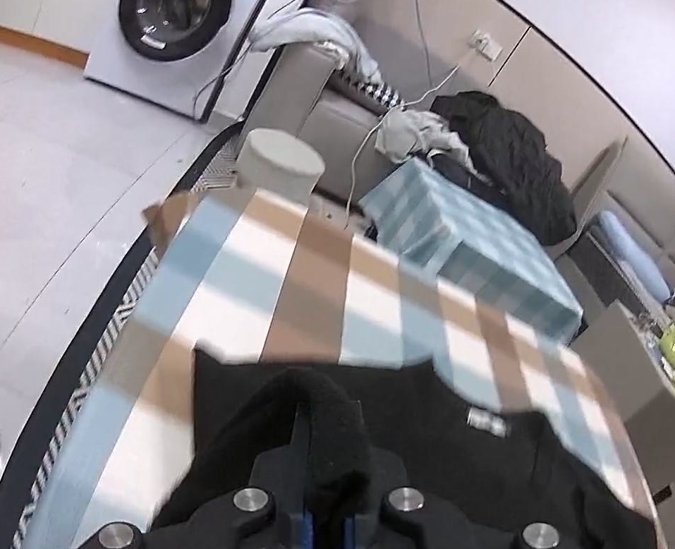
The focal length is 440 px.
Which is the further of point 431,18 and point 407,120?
point 431,18

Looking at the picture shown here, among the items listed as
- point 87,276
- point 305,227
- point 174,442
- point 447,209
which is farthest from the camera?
point 447,209

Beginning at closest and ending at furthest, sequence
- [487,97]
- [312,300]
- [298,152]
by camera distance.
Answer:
[312,300], [298,152], [487,97]

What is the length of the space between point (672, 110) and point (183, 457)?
361.9 cm

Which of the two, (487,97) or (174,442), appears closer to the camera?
(174,442)

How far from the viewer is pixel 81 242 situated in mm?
1084

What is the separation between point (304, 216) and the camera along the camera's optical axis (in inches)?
23.17

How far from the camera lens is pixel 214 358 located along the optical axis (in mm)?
301

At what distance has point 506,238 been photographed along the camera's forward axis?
154.9cm

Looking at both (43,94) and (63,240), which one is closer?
(63,240)

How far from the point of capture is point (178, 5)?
178.7 centimetres

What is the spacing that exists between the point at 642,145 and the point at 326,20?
2469 mm

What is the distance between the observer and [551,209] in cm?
189.1

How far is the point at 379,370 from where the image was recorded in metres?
0.401

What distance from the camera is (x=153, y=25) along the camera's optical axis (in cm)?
176.8

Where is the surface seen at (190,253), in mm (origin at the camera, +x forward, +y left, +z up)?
(410, 143, 22)

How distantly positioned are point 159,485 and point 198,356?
0.319ft

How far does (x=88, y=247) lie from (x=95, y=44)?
1392mm

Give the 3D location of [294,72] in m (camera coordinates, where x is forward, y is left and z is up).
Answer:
(1.611, 0.166, 0.805)

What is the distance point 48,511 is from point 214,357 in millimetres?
160

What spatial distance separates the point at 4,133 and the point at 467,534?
1.821 m

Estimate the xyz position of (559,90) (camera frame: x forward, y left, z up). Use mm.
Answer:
(2477, -1475, 1246)

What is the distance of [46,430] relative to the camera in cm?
65.9
